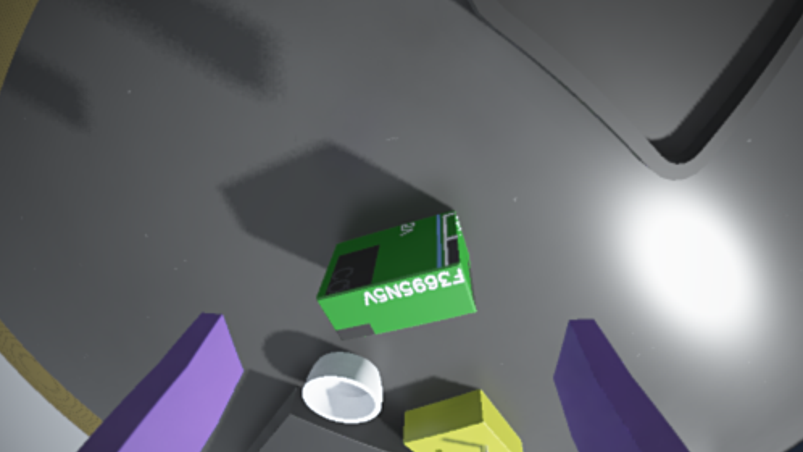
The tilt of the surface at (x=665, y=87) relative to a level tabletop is 0°.
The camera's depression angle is 61°.
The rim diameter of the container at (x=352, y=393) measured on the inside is 41 mm.
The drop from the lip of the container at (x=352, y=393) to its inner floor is 17 mm.
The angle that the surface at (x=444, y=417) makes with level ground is 90°.
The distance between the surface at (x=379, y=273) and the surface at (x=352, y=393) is 125 mm.
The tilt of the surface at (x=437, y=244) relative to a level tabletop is 90°.
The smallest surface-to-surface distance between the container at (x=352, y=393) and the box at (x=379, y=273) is 51 mm.
